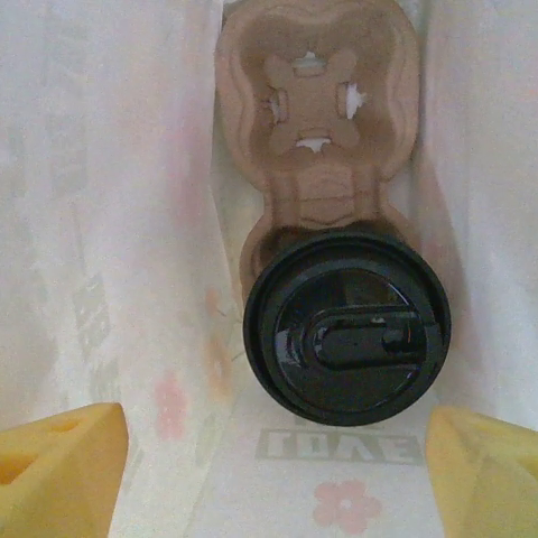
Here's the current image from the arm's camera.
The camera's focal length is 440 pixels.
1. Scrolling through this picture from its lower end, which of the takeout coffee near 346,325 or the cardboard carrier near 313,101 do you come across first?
The takeout coffee
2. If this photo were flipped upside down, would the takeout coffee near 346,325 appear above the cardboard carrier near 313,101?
Yes
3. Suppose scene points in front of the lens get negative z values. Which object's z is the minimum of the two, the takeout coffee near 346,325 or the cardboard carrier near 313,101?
The cardboard carrier
